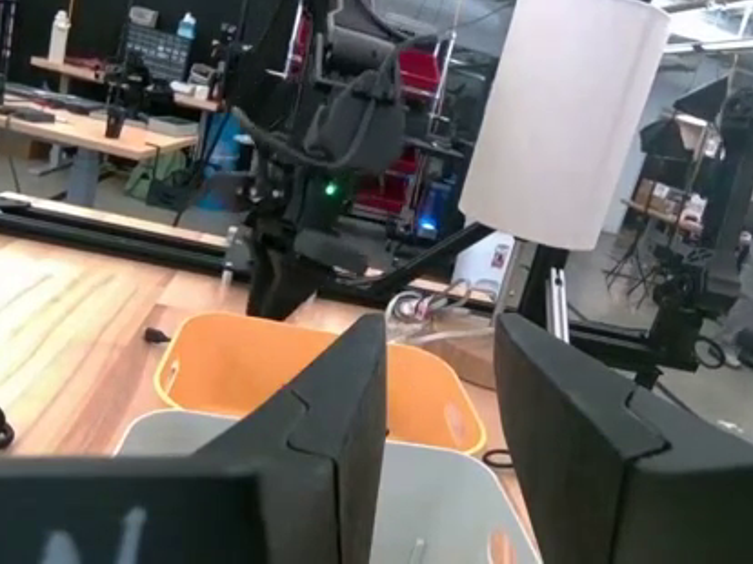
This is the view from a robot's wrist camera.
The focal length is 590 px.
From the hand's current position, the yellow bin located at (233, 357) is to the left.
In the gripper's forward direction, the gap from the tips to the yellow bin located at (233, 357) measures 0.292m.
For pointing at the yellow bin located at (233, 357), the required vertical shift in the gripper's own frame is down.
